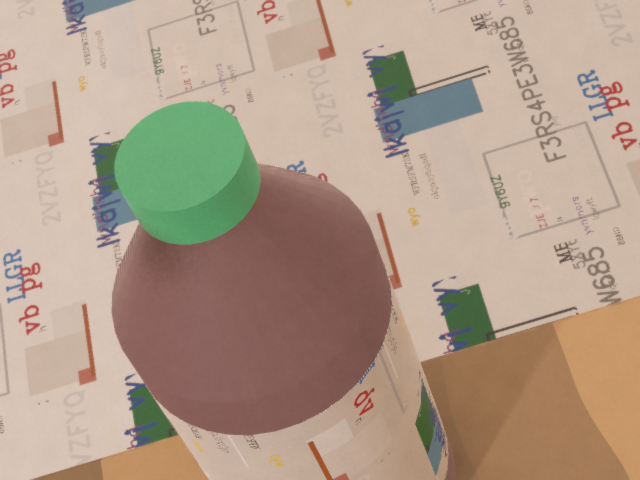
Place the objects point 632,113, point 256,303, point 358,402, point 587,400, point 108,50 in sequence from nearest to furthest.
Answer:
1. point 256,303
2. point 358,402
3. point 587,400
4. point 632,113
5. point 108,50

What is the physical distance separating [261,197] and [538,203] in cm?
115.3

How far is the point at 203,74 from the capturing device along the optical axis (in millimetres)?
1681

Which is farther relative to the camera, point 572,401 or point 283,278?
point 572,401

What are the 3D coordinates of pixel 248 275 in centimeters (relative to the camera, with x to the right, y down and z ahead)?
(-1.6, 0.8, 35.6)

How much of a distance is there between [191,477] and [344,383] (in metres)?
0.13

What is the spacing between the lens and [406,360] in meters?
0.41

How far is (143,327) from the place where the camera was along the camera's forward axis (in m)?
0.37

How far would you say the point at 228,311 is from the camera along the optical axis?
358 millimetres

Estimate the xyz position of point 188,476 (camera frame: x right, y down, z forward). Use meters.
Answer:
(-0.041, 0.075, 0.496)

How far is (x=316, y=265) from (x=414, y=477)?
95 mm

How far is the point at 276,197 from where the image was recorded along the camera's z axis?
14.24 inches

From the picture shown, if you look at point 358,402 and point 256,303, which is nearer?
point 256,303

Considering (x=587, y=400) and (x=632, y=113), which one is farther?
(x=632, y=113)

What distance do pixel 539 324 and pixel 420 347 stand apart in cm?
10.9

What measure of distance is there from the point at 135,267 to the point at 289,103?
1268 millimetres

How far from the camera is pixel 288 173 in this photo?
381 millimetres

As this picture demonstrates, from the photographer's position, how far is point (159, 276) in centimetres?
36.1

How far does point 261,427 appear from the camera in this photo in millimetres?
379

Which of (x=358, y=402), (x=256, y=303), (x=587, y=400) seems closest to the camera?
(x=256, y=303)

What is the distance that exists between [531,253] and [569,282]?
49 millimetres

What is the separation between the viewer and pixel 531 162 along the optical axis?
1517 millimetres

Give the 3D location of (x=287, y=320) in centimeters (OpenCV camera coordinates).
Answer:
(-0.7, 1.9, 36.2)
